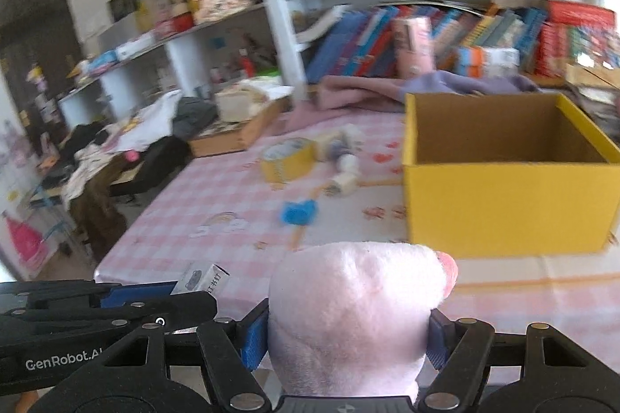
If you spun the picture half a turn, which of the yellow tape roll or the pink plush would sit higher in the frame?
The pink plush
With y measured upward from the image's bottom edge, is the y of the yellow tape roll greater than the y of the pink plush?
Yes
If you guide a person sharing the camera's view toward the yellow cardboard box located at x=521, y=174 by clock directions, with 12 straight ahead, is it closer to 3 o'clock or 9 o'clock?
3 o'clock
